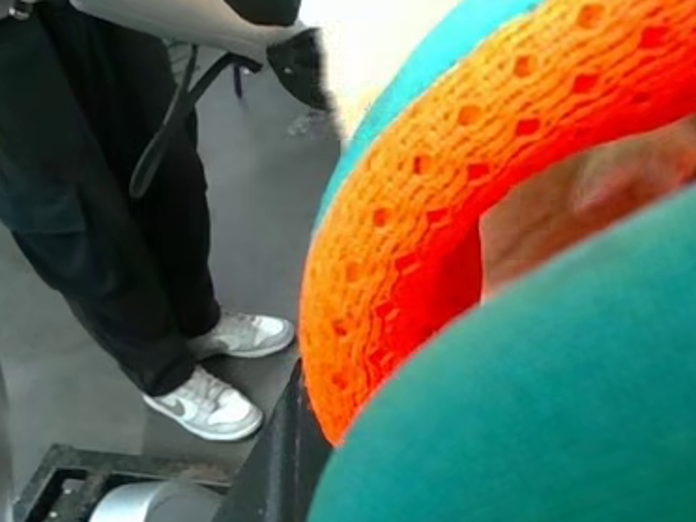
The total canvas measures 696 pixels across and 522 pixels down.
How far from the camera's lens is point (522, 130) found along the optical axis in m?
0.057

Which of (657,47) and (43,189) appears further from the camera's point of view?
(43,189)

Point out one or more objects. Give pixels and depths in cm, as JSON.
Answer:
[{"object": "teal strap", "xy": [640, 461], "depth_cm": 4.8}]

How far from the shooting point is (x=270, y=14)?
329 millimetres

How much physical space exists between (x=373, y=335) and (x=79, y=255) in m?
0.894

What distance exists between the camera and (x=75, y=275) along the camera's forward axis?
2.964ft

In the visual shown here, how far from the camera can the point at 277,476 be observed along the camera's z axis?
6.5 centimetres

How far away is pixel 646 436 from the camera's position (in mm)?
48

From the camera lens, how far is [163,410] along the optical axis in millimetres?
1054

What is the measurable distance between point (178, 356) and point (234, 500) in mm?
953

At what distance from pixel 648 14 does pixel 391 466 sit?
3.8 cm

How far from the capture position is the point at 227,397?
1.020 m

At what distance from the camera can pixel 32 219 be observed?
866 mm

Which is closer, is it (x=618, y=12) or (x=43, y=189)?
(x=618, y=12)

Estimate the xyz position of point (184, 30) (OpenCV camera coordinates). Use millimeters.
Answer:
(-72, -101, 325)

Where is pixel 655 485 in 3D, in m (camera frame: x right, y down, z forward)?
(0.021, 0.015, 0.049)
